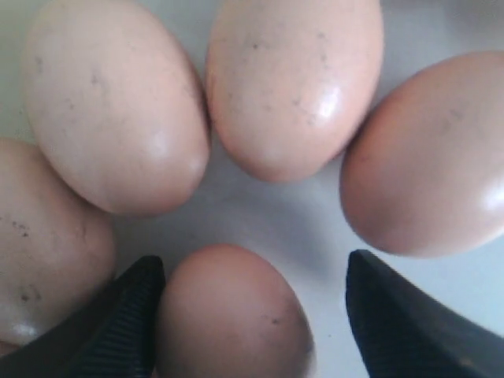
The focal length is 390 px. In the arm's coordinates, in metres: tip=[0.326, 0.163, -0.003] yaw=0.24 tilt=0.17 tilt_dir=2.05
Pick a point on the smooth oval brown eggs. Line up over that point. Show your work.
Smooth oval brown eggs: pixel (232, 316)
Spot straight below the gripper: (255, 282)
Error right in the picture ≈ -0.005 m
Error up in the picture ≈ 0.008 m (as if seen from straight overhead; perspective puts the point's pixel below the landing spot)
Picture right, in the arm's axes = (cos(yaw), sin(yaw)) = (cos(0.24), sin(0.24)) = (0.971, 0.238)
Picture up, in the arm's axes = (-sin(yaw), cos(yaw)) = (-0.238, 0.971)
Move = error right * picture right + error up * picture up = -0.005 * (0.971, 0.238) + 0.008 * (-0.238, 0.971) = (-0.007, 0.007) m
New position = tip + move = (0.326, 0.163) + (-0.007, 0.007) = (0.319, 0.170) m
Distance to move = sqrt((-0.007)^2 + 0.007^2) = 0.010 m
Lined up already (within 0.02 m)? 0.010 < 0.02, so yes
